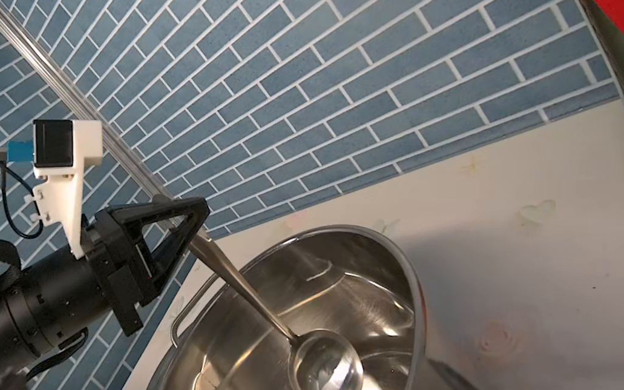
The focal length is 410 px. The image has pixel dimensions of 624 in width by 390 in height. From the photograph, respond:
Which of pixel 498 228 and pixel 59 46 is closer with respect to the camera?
pixel 498 228

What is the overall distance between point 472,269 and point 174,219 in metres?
0.353

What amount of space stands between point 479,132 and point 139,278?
595 millimetres

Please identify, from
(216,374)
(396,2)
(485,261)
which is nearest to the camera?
(216,374)

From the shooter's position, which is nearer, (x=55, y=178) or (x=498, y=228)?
(x=55, y=178)

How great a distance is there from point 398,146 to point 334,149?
0.111 metres

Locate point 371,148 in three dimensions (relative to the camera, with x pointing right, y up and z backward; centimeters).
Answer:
(9.9, 8.2, -78.7)

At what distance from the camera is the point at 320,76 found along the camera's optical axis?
0.715 meters

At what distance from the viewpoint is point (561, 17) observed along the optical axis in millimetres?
580

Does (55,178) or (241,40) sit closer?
(55,178)

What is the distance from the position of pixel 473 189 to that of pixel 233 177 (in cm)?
48.5

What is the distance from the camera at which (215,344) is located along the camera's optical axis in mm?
451

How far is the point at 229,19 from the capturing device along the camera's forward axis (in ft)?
2.222

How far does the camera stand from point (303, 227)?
82.6 cm

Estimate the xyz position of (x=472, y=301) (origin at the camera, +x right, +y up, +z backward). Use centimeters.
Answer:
(16.0, -10.1, -50.2)

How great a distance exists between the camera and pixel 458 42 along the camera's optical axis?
2.074ft

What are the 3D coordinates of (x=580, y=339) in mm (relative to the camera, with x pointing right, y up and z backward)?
(215, -109, -423)

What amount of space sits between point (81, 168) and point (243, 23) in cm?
49.8

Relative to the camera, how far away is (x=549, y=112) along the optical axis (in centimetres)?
66.5

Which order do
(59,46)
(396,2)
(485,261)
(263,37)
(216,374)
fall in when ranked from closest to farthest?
(216,374), (485,261), (396,2), (263,37), (59,46)

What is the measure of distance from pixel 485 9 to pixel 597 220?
0.899ft

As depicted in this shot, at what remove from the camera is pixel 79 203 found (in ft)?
0.838

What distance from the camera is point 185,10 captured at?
2.236ft
